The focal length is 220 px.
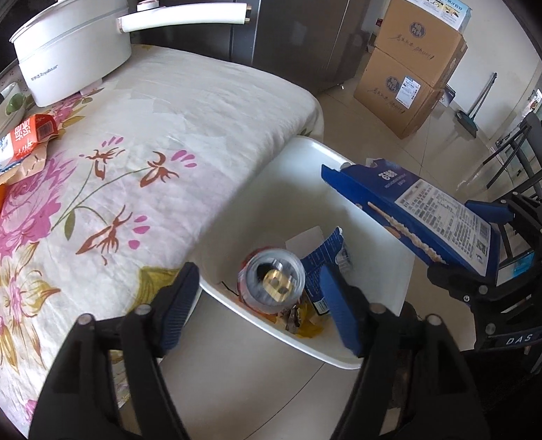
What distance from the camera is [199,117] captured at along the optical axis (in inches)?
7.44

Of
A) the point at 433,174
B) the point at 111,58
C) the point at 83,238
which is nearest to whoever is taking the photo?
the point at 83,238

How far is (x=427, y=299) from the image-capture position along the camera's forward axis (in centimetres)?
48.2

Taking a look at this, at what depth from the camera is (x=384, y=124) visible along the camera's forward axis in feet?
2.696

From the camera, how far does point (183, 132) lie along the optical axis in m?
0.176

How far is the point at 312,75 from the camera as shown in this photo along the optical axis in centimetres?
58.7

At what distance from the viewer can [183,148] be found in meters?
0.166

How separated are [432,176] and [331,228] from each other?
2.440ft

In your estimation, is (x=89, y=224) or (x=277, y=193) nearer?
(x=89, y=224)

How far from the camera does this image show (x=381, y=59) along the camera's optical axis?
2.079 ft

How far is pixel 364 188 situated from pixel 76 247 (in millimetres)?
223

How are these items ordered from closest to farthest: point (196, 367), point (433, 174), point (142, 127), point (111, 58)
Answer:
point (142, 127) < point (111, 58) < point (196, 367) < point (433, 174)

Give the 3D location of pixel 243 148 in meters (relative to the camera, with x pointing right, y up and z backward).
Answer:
(-0.024, 0.061, -0.176)

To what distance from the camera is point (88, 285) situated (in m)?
0.102

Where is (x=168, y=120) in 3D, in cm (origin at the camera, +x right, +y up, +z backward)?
(-10.2, 9.9, -18.1)

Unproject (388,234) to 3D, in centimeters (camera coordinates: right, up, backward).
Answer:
(17.8, -2.4, -28.9)

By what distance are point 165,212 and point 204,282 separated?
0.068m

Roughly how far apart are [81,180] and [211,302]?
1.100 feet

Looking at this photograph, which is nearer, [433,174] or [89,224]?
[89,224]

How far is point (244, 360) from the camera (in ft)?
1.178

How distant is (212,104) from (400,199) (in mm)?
202

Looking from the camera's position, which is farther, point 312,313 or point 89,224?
point 312,313

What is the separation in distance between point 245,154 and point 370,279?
248 mm
